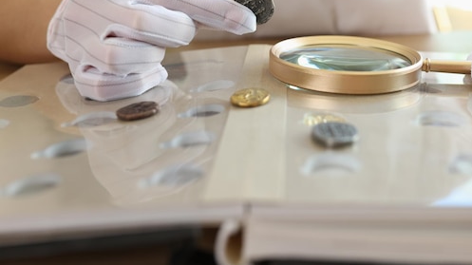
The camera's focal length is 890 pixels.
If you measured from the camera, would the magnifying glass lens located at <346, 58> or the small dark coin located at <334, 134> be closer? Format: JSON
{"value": "small dark coin"}
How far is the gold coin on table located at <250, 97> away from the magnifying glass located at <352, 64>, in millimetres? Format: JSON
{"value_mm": 73}
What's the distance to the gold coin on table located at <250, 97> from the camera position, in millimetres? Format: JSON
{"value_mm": 476}
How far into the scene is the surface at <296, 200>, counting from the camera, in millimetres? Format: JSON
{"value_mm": 376}
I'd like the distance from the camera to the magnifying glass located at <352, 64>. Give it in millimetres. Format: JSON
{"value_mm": 516}
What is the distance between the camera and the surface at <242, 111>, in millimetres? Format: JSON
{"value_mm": 464}
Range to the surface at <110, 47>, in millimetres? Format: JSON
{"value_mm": 482}
